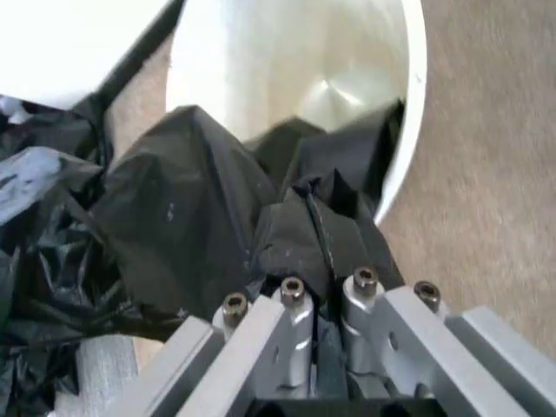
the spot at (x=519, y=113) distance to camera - 37.8 centimeters
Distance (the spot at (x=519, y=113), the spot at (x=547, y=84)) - 3.7 centimeters
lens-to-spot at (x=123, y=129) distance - 81.7 centimeters
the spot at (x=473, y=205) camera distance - 40.4 centimeters
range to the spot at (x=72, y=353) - 96.8 centimeters
